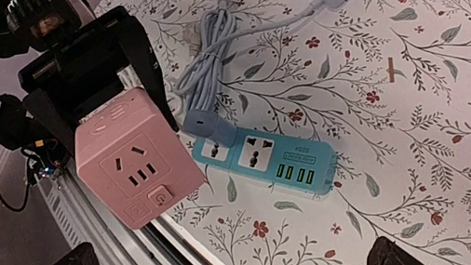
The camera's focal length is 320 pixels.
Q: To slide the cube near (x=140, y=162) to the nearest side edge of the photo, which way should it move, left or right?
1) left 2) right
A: 1
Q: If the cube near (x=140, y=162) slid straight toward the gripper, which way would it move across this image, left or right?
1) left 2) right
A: 2
